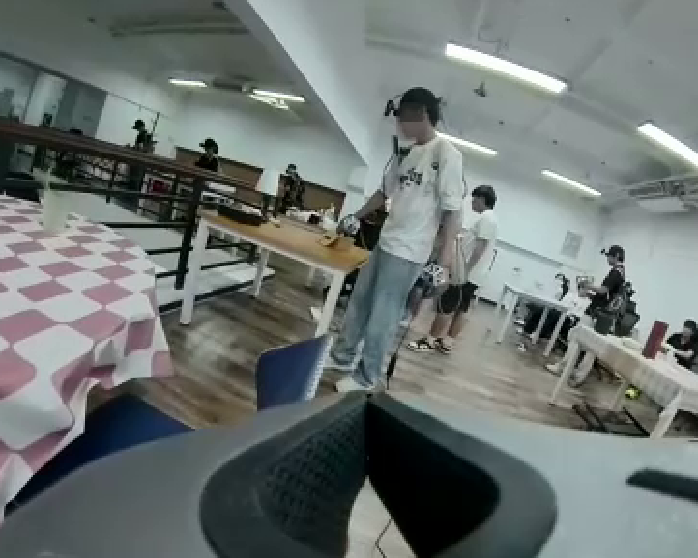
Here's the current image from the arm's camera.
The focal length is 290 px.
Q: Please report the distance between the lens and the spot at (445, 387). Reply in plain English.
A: Measured from the camera, the spot at (445, 387) is 82.2 inches away.
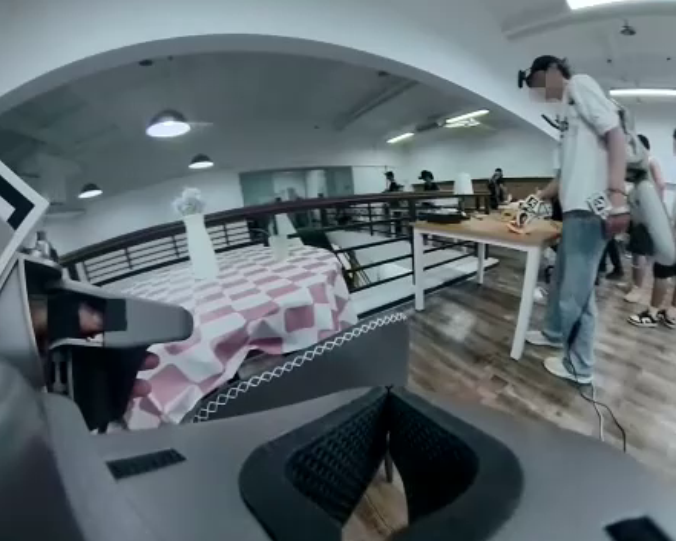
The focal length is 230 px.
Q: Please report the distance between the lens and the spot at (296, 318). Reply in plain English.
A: Measured from the camera, the spot at (296, 318) is 23.0 inches away.
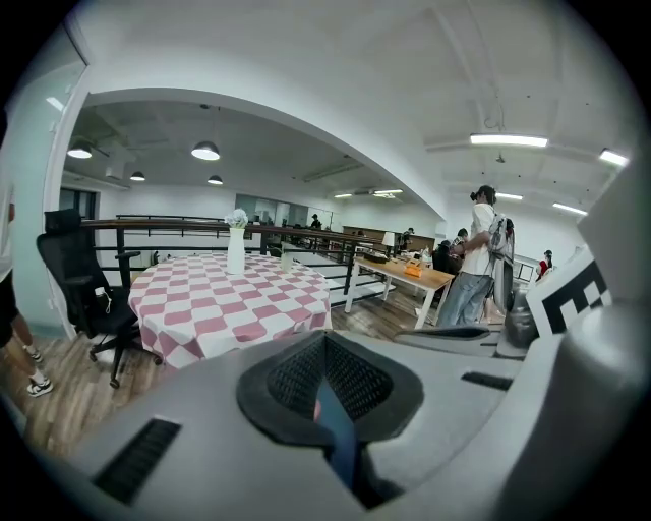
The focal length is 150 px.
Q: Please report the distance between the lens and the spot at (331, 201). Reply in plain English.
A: Measured from the camera, the spot at (331, 201) is 229.0 inches away.
